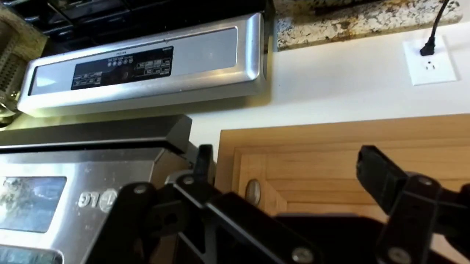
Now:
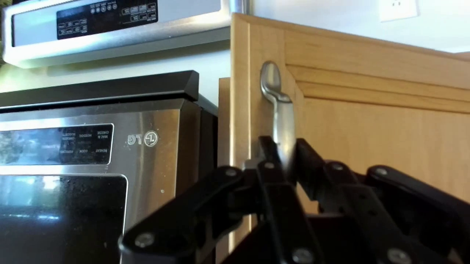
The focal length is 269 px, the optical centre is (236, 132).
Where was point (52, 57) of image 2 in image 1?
[62, 106]
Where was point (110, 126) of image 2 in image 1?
[63, 178]
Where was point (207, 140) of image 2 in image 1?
hidden
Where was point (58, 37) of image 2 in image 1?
[71, 88]
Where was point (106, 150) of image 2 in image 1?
[50, 212]
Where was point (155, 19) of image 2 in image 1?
[168, 73]
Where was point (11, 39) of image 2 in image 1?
[29, 88]
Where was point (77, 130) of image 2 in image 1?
[25, 181]
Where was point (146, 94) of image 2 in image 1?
[119, 140]
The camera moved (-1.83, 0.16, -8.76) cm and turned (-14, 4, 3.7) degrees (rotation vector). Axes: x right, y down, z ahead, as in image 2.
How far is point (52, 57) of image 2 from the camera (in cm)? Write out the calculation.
In image 1: (62, 106)
Lens distortion: small
Without the rotation = (62, 106) rotated by (14, -4, -3.7) degrees = (20, 47)
Parallax in x = 20 − 52 = -32 px
Pixels from centre = 20 − 236 = -216 px
Depth = (focal length × move right − pixels from centre × move ahead) ÷ parallax = (269 × (-1.83) − (-216) × (-8.76)) ÷ (-32) = (-492.27 − 1892.16) ÷ (-32) = -2384.43 ÷ (-32) = 74.5 cm
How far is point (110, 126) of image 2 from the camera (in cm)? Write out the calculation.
In image 1: (63, 178)
Lens distortion: small
Without the rotation = (63, 178) rotated by (14, -4, -3.7) degrees = (40, 124)
Parallax in x = 40 − 110 = -70 px
Pixels from centre = 40 − 236 = -196 px
Depth = (focal length × move right − pixels from centre × move ahead) ÷ parallax = (269 × (-1.83) − (-196) × (-8.76)) ÷ (-70) = (-492.27 − 1716.96) ÷ (-70) = -2209.23 ÷ (-70) = 31.6 cm
